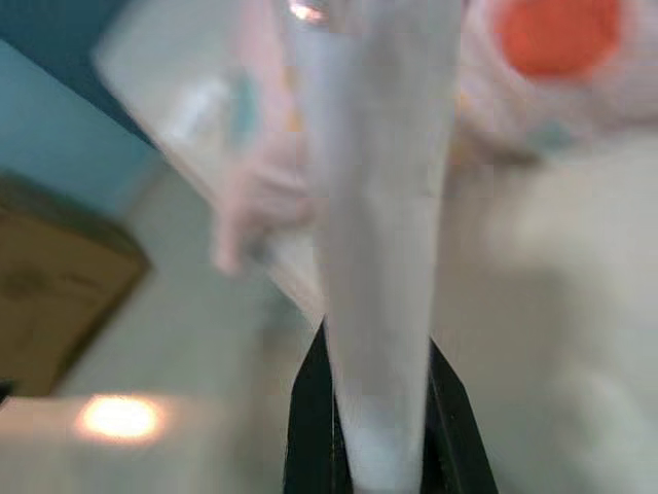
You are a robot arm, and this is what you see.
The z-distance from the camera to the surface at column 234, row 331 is 87.8 cm.
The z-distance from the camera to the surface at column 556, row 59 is 18.9 cm.
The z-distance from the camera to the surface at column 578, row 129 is 21.1 cm.
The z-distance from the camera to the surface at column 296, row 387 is 7.2 cm.
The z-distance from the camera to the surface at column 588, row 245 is 23.2 cm.
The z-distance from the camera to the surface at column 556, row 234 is 24.1 cm.
